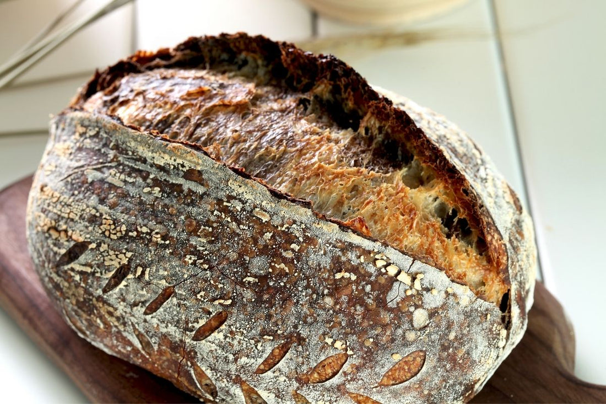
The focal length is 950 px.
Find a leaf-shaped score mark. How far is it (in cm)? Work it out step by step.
Pixel: (404, 369)
Edges: (379, 385), (425, 354)
Apparent span = √((425 - 379)² + (385 - 354)²) = 55 px
Real span ≈ 2.3 cm
Distance from the camera = focal length · real span / apparent span = 950 · 2.3 / 55 = 39.7 cm
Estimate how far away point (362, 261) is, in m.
0.391
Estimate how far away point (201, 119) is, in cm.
43.2
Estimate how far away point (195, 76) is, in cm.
45.7
